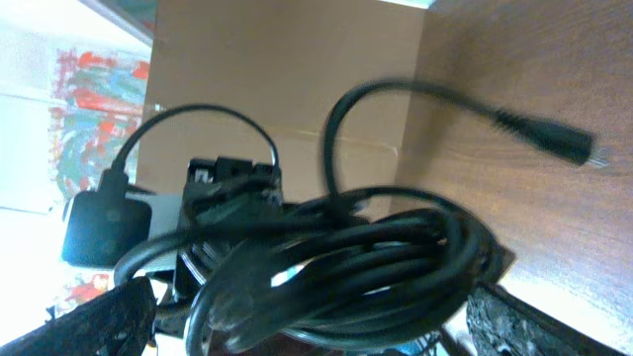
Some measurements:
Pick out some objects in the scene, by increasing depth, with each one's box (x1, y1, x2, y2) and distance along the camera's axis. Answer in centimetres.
black power adapter: [62, 170, 151, 269], 18.4 cm
cardboard box: [137, 0, 424, 202], 91.2 cm
colorful abstract painting: [48, 48, 149, 203], 228.1 cm

